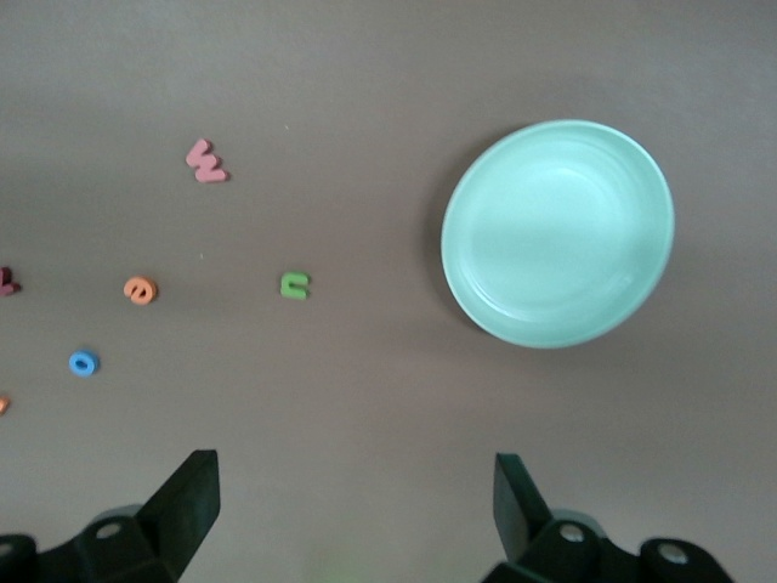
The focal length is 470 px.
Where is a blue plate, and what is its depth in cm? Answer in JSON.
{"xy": [560, 224], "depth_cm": 41.5}
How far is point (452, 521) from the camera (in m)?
0.534
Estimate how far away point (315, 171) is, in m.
0.406
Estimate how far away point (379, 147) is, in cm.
40.0
